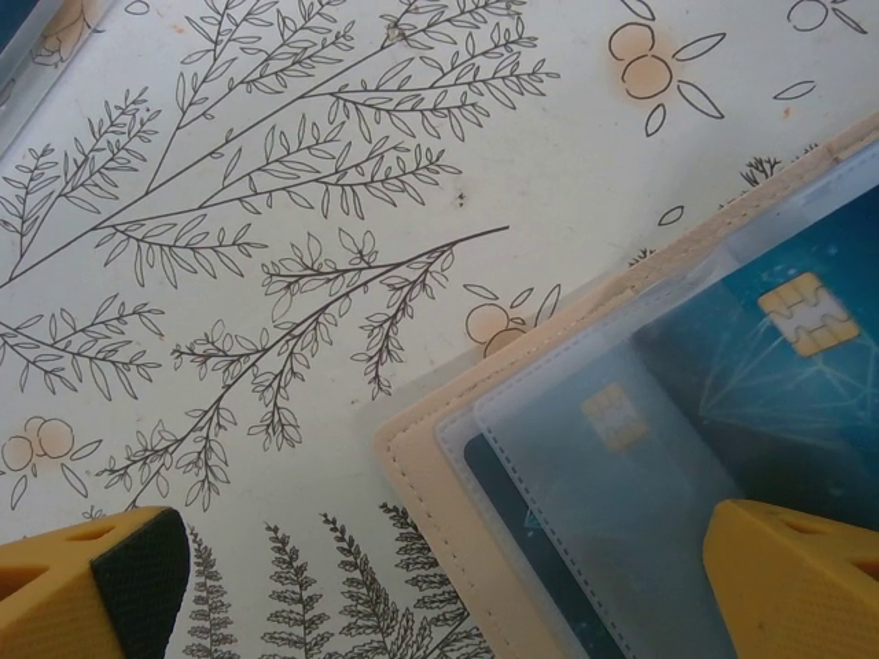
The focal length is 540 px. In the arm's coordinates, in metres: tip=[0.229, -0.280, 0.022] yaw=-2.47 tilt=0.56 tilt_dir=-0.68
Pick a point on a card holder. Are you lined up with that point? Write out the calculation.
Card holder: at (429, 483)
Spot straight below the gripper: (454, 511)
Error right in the picture ≈ -0.005 m
Error up in the picture ≈ 0.005 m
Picture right, in the arm's axes = (cos(yaw), sin(yaw)) = (cos(-2.47), sin(-2.47)) = (-0.783, -0.622)
Picture up, in the arm's axes = (-sin(yaw), cos(yaw)) = (0.622, -0.783)
Move = error right × picture right + error up × picture up = -0.005 × (-0.783, -0.622) + 0.005 × (0.622, -0.783) = (0.007, -0.001) m
Target = tip + move = (0.229, -0.280) + (0.007, -0.001) = (0.236, -0.281) m
Length of the move = √(0.007² + (-0.001)²) = 0.007 m
Lined up (within 0.02 m)? 0.007 < 0.02, so yes
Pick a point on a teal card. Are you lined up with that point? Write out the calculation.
Teal card: at (776, 371)
Spot straight below the gripper: (454, 511)
Error right in the picture ≈ 0.057 m
Error up in the picture ≈ 0.026 m
Picture right, in the arm's axes = (cos(yaw), sin(yaw)) = (cos(-2.47), sin(-2.47)) = (-0.783, -0.622)
Picture up, in the arm's axes = (-sin(yaw), cos(yaw)) = (0.622, -0.783)
Move = error right × picture right + error up × picture up = 0.057 × (-0.783, -0.622) + 0.026 × (0.622, -0.783) = (-0.028, -0.056) m
Target = tip + move = (0.229, -0.280) + (-0.028, -0.056) = (0.201, -0.336) m
Length of the move = √((-0.028)² + (-0.056)²) = 0.063 m
Lined up (within 0.02 m)? 0.063 ≥ 0.02, so no
